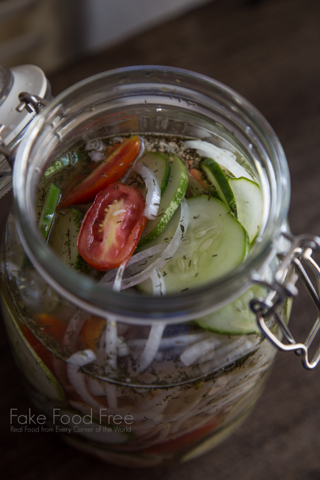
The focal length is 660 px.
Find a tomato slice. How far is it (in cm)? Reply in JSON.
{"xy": [112, 227], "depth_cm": 26.0}
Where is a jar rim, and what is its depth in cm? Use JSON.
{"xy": [126, 299], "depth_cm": 22.0}
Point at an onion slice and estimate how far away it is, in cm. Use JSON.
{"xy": [164, 253], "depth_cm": 25.7}
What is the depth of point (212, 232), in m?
0.257
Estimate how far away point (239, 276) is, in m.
0.225
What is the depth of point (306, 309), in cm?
35.3
